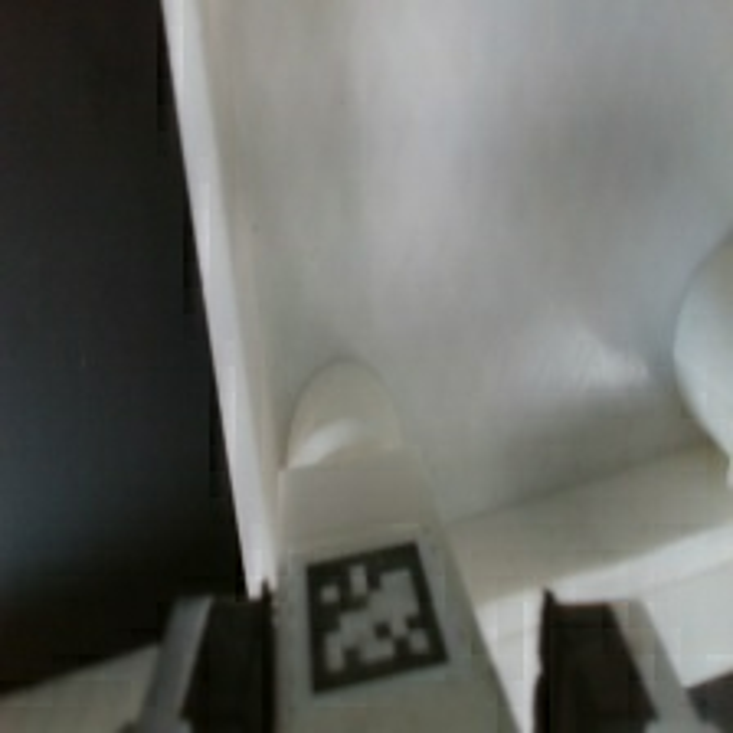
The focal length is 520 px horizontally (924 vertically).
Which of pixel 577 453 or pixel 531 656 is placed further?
pixel 577 453

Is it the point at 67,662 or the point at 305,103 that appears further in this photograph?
the point at 67,662

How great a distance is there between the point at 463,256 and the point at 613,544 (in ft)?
0.195

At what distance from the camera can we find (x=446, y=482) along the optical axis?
0.156m

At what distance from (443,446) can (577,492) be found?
0.042 m

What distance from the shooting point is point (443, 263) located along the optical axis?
14.4 cm

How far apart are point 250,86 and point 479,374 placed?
0.077 metres

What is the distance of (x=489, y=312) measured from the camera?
14.8cm

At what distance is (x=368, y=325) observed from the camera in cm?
14.6

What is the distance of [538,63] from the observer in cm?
13.6

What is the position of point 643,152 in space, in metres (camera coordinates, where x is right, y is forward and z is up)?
(0.075, 0.143, 0.032)

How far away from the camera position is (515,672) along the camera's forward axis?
137mm

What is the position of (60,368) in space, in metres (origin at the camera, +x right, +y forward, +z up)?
(-0.085, 0.142, -0.001)

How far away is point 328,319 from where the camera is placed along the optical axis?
0.144 m

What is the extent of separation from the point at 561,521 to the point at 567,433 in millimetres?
16

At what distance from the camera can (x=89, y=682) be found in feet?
0.512

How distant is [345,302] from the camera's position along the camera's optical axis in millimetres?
144

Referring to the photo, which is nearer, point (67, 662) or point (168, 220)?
point (168, 220)

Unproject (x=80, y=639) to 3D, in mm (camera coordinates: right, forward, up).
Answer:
(-88, 157, -48)

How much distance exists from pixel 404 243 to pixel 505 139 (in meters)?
0.031

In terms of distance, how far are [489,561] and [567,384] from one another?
3.8cm
